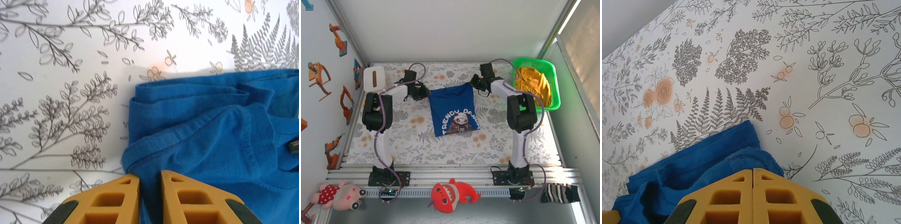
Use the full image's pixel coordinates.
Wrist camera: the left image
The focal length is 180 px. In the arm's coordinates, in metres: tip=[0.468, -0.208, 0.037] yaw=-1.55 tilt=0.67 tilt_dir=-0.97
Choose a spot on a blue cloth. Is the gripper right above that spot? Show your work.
Blue cloth: at (210, 135)
Spot straight below the gripper: (151, 180)
Offset right in the image ≈ 0.045 m
Offset up in the image ≈ 0.017 m
Image right, in the arm's axes = (cos(yaw), sin(yaw)) = (cos(-1.55), sin(-1.55)) = (0.021, -1.000)
Image up, in the arm's axes = (-sin(yaw), cos(yaw)) = (1.000, 0.021)
Move = offset right * image right + offset up * image up = 0.045 * (0.021, -1.000) + 0.017 * (1.000, 0.021) = (0.018, -0.045) m
Target = tip + move = (0.468, -0.208) + (0.018, -0.045) = (0.486, -0.253) m
Distance to move = sqrt(0.018^2 + (-0.045)^2) = 0.048 m
Lined up (within 0.02 m)? 0.048 >= 0.02, so no
